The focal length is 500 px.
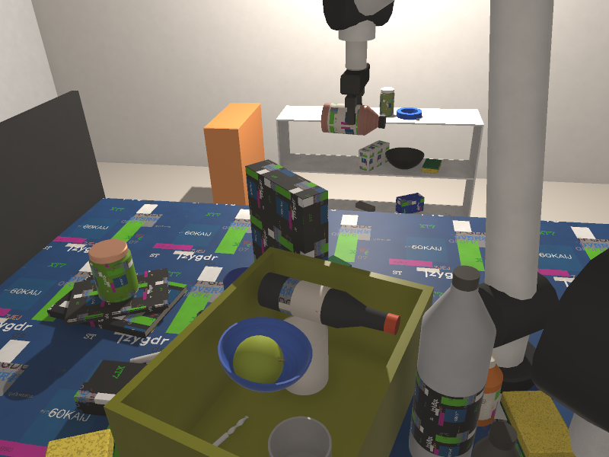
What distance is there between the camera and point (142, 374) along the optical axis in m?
0.642

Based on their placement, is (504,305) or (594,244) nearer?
(504,305)

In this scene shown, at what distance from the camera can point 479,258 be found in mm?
1156

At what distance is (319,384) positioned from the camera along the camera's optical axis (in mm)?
815

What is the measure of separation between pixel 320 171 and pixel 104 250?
1466 millimetres

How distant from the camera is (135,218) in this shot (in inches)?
54.40

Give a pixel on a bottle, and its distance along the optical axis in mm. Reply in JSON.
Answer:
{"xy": [451, 369], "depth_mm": 593}

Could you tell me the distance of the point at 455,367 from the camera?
590 mm

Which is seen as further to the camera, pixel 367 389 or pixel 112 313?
pixel 112 313

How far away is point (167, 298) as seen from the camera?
3.338 ft

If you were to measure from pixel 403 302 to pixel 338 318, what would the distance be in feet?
0.385

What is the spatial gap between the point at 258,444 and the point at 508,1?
0.696 m

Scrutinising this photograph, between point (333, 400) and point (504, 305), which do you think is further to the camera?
point (333, 400)

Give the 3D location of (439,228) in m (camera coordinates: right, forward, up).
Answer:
(0.349, 1.281, -0.001)

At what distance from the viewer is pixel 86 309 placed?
995mm

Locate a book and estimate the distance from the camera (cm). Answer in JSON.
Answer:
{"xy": [100, 309], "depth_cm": 99.4}

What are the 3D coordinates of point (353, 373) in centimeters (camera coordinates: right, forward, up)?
(8.5, 85.4, -25.0)

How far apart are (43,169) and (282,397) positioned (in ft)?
2.834

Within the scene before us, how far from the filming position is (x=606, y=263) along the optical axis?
27.9cm
